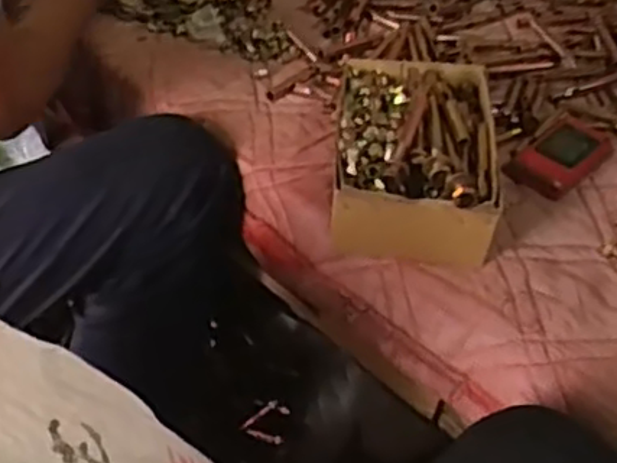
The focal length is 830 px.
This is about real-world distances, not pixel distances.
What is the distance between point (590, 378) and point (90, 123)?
0.586m

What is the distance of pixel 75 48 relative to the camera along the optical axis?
0.875 metres

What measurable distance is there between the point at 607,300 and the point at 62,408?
440mm

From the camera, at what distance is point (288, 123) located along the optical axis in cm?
81.4

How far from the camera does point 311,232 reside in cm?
73.7

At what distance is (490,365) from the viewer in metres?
0.653

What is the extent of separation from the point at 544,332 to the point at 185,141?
1.156 feet

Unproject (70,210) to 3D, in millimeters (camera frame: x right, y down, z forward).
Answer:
(-208, -18, 714)

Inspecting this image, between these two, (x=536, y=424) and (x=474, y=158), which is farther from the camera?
(x=474, y=158)

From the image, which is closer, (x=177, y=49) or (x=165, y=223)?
(x=165, y=223)

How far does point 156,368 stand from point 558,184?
1.798 ft

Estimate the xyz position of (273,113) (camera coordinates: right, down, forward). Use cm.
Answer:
(-3.5, -11.6, 82.3)

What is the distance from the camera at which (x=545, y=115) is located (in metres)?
0.833

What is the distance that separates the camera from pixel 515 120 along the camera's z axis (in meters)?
0.842

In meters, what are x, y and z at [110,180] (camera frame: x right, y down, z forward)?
(-0.176, -0.045, 0.728)

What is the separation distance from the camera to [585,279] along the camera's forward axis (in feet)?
2.297

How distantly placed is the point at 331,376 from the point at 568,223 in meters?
0.539

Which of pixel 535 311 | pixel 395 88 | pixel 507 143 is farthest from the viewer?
pixel 507 143

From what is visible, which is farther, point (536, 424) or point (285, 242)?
point (285, 242)

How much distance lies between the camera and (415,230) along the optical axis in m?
0.674

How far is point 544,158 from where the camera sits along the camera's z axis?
0.780m

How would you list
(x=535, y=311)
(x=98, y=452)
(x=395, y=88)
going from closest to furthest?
(x=98, y=452), (x=535, y=311), (x=395, y=88)

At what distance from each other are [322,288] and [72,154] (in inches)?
9.88
